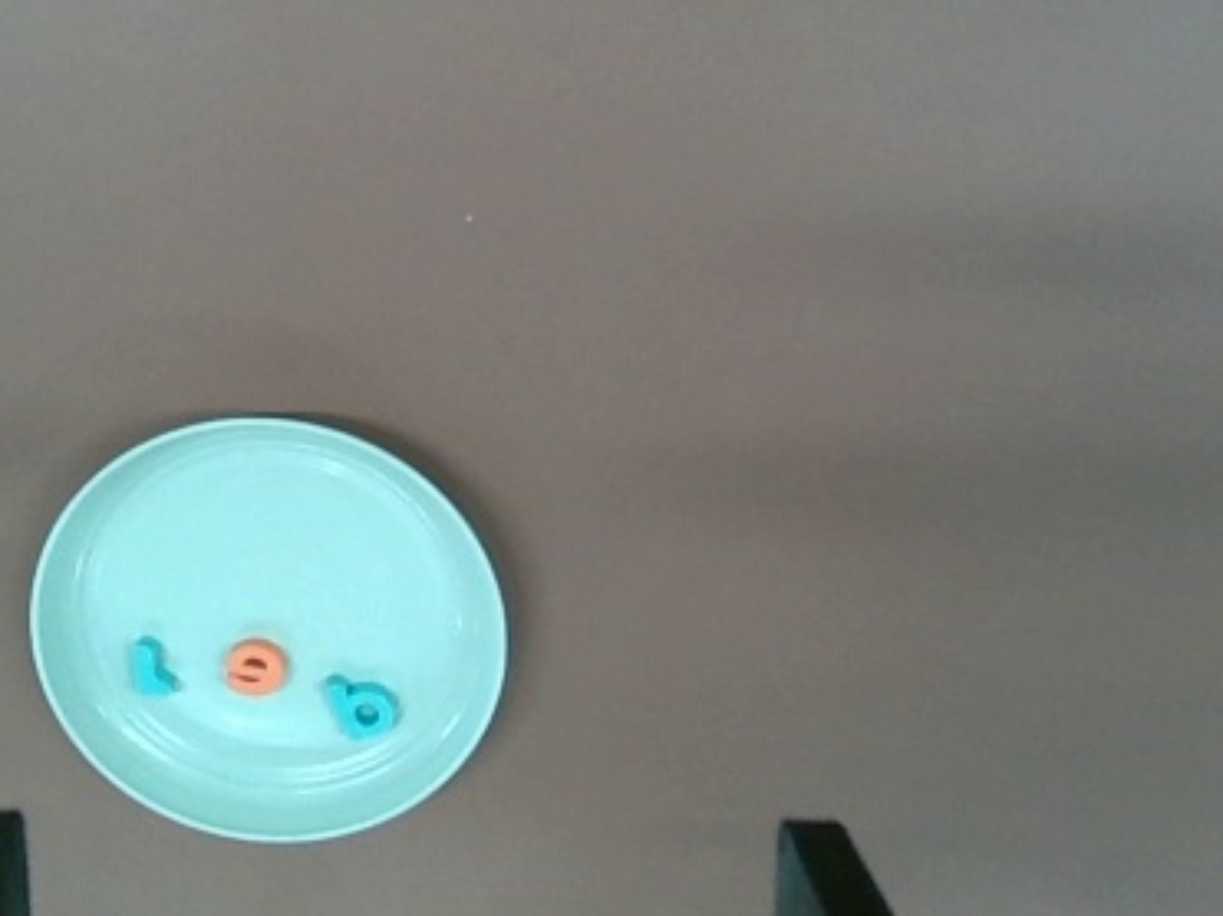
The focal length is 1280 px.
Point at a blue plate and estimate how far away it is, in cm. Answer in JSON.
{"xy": [232, 535], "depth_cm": 53.9}
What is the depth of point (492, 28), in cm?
47.7
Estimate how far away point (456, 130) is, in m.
0.490
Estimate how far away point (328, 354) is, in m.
0.519
